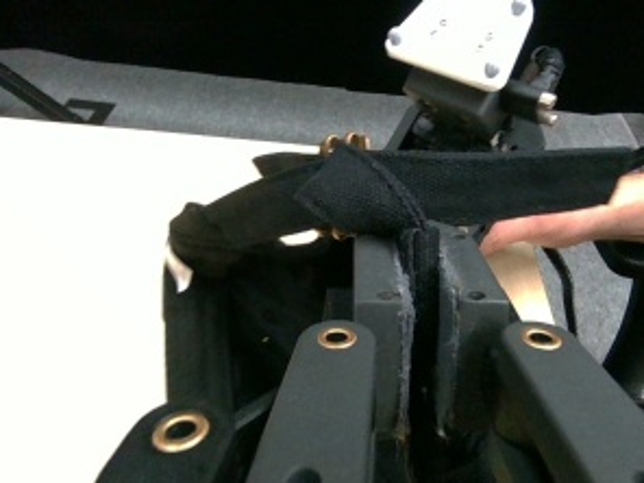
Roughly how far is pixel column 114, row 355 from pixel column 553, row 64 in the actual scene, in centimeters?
27.2
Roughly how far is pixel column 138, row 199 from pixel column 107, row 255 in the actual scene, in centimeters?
5.4
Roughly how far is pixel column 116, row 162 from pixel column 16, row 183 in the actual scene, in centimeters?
6.9
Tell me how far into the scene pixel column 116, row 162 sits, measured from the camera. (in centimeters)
39.0
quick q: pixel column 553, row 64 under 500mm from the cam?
Yes
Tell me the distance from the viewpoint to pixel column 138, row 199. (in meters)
0.363
